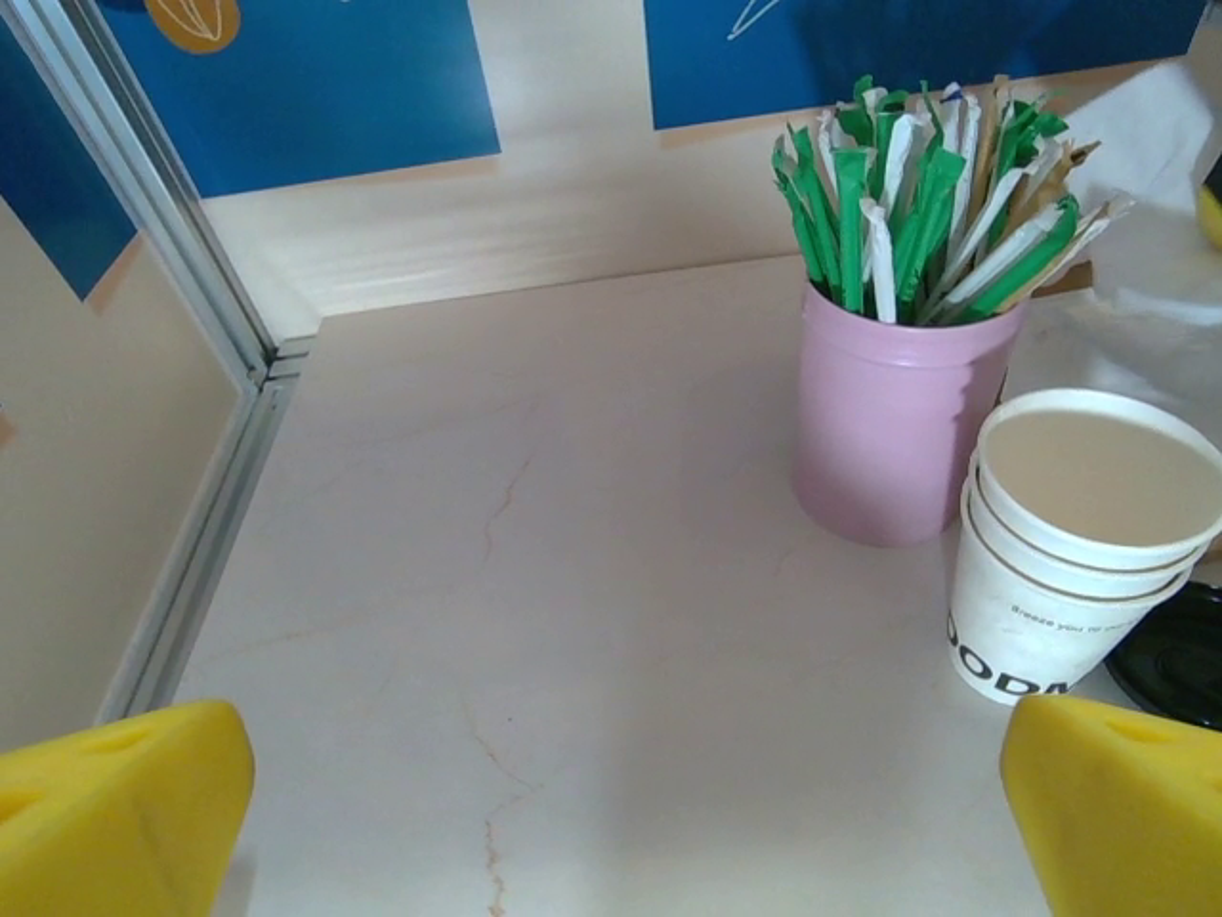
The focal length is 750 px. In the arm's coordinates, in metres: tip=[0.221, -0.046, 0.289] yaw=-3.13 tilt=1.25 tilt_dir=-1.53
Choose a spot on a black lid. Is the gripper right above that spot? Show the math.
Black lid: at (1169, 663)
Where the gripper would land: below the image
Offset right in the image: about 0.244 m
Offset up in the image: about 0.148 m
Image right, in the arm's axes = (cos(yaw), sin(yaw)) = (cos(-3.13), sin(-3.13)) = (-1.000, -0.012)
Image up, in the arm's axes = (-sin(yaw), cos(yaw)) = (0.012, -1.000)
Move = offset right * image right + offset up * image up = 0.244 * (-1.000, -0.012) + 0.148 * (0.012, -1.000) = (-0.242, -0.151) m
Target = tip + move = (0.221, -0.046) + (-0.242, -0.151) = (-0.021, -0.197) m
Length of the move = sqrt((-0.242)^2 + (-0.151)^2) = 0.285 m
Lined up (within 0.02 m)? 0.285 >= 0.02, so no
